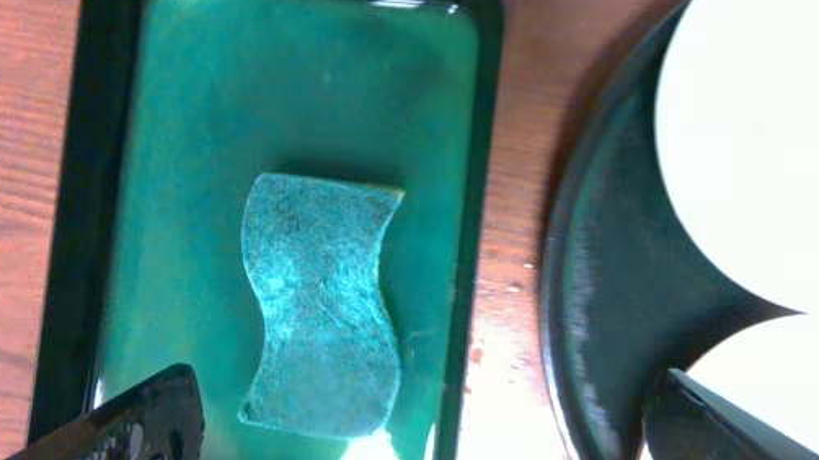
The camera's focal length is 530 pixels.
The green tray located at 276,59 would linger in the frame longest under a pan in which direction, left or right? left
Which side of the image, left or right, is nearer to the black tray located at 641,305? right
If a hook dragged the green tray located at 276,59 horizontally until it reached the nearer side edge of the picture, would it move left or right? left
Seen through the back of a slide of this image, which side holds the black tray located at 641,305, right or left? left
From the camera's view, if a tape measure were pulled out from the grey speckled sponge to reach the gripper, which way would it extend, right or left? right
